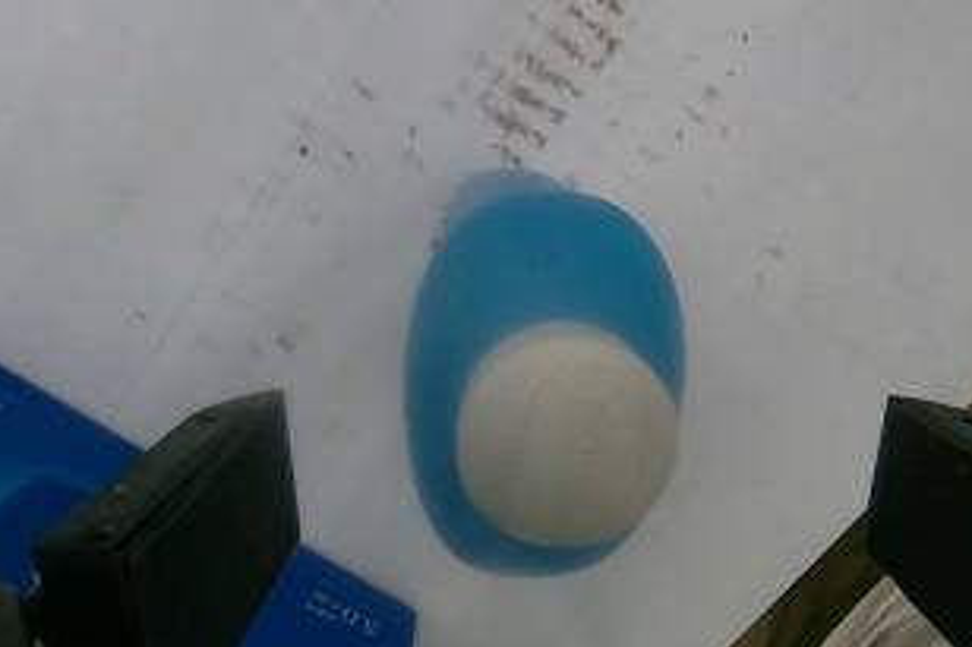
- the pale round cap width: 1.2 inches
- the pale round cap z-depth: 3.6 inches
